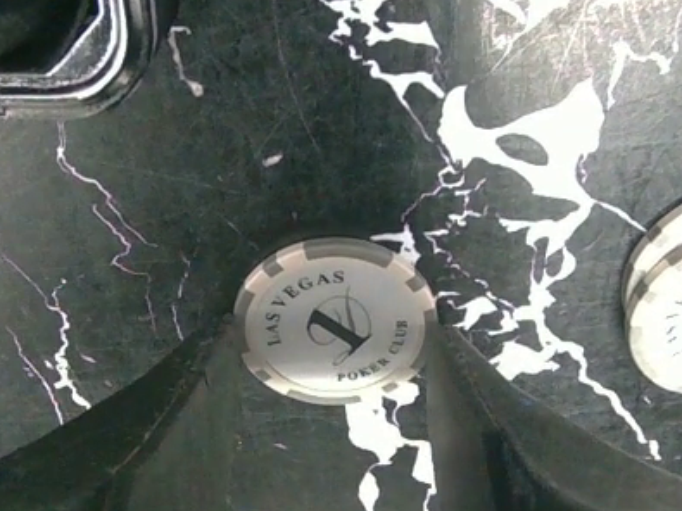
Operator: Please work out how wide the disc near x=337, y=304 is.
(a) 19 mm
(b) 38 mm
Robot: b
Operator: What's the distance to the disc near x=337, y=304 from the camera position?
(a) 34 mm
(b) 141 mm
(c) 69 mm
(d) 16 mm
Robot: b
